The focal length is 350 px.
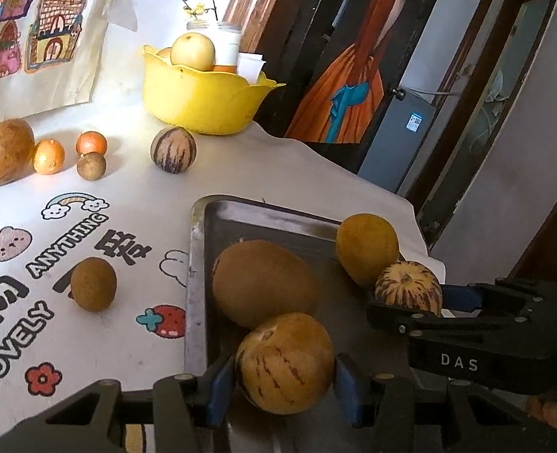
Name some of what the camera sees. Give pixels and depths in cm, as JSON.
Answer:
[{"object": "tan striped melon", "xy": [285, 362], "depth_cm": 12.9}]

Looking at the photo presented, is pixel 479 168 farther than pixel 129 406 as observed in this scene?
Yes

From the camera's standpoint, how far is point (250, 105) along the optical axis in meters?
0.464

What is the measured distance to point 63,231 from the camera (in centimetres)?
21.3

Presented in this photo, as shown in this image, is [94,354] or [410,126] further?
[410,126]

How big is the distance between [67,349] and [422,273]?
22.3 cm

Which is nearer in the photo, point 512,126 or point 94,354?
point 94,354

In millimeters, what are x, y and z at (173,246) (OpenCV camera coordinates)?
(-76, 13, 243)

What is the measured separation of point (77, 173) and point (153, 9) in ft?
1.008

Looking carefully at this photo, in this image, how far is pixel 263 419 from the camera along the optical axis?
149mm

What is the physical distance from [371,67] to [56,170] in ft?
3.540

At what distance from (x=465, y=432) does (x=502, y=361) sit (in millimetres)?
88

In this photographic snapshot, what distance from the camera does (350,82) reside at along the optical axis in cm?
103.1

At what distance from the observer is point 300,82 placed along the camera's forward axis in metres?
0.834

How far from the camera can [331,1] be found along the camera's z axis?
72.2cm

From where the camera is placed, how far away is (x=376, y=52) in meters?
1.054

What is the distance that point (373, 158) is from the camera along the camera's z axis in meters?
1.869

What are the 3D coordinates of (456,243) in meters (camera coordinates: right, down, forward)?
(0.805, 0.059, 1.440)
